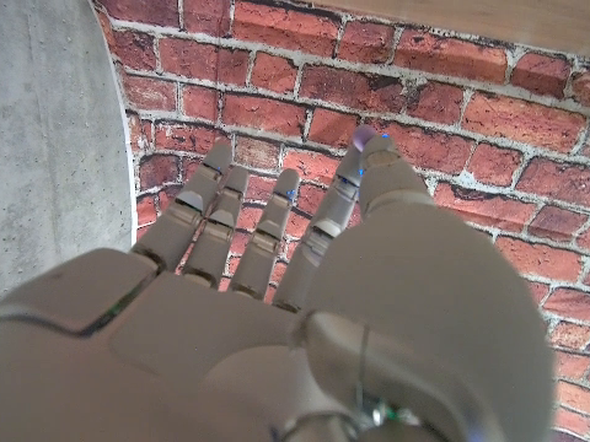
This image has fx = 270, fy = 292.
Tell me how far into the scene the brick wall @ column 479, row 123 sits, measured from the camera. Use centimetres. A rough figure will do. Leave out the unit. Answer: 51
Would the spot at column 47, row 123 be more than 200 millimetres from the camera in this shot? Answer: yes
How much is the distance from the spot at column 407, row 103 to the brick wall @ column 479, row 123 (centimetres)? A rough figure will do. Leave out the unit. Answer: 12
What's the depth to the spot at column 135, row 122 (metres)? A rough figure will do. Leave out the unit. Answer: 0.46
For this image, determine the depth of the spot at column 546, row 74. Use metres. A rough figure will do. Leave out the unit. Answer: 0.51
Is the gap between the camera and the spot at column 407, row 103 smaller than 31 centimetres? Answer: no
